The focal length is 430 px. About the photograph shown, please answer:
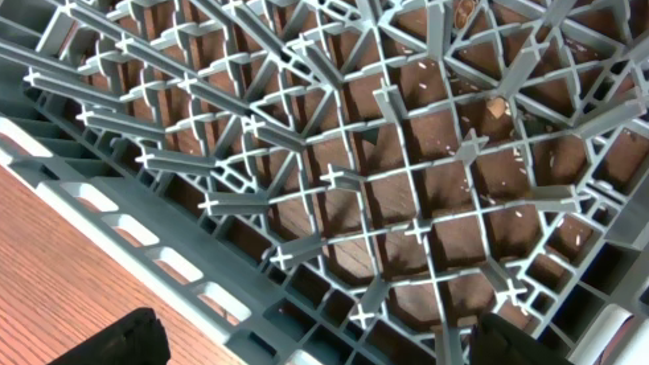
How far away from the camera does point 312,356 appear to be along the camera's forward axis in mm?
261

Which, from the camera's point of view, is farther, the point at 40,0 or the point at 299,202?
the point at 40,0

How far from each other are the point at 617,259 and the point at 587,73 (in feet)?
0.389

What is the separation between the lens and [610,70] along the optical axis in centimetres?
27.1

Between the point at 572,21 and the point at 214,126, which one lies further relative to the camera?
the point at 214,126

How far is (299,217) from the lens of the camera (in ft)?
1.079

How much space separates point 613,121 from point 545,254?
0.303 feet

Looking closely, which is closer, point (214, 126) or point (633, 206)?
point (633, 206)

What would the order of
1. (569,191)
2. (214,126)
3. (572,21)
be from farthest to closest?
(214,126) > (572,21) > (569,191)

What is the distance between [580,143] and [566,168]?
1.8cm

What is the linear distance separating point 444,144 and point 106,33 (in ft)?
0.882

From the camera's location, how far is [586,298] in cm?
26.2

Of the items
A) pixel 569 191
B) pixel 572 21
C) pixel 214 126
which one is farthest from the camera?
pixel 214 126

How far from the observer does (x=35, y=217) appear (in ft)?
1.294

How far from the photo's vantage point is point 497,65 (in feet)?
0.965

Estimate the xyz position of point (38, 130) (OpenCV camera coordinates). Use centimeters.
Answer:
(-23.6, -4.3, 34.7)

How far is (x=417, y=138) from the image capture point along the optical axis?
1.021ft

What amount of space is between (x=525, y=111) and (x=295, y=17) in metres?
0.179

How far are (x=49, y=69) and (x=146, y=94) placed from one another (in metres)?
0.095

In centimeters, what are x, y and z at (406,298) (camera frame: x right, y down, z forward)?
(5.8, 8.3, 30.8)

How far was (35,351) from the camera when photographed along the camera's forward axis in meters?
0.389

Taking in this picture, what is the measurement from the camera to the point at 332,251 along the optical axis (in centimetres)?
32.4

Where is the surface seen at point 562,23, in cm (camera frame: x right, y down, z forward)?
(15.3, -10.3, 27.7)
